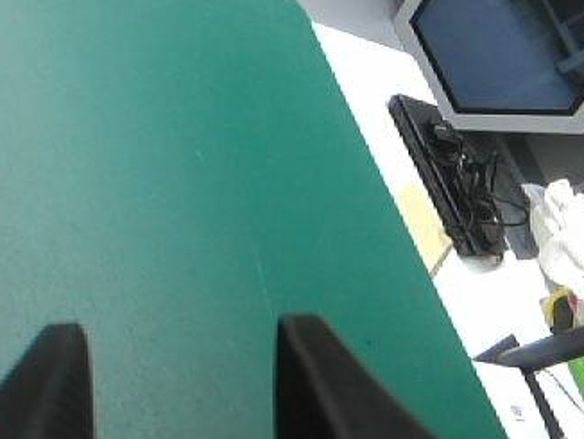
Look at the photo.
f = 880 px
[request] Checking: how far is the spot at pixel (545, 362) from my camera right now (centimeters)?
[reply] 120
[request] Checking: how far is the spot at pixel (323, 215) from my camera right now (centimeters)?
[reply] 78
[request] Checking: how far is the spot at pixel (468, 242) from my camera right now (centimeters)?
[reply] 166
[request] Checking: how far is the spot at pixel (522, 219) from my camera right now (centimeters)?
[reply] 183
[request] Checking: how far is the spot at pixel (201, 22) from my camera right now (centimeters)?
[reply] 76
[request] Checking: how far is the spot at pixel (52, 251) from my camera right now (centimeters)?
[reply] 48
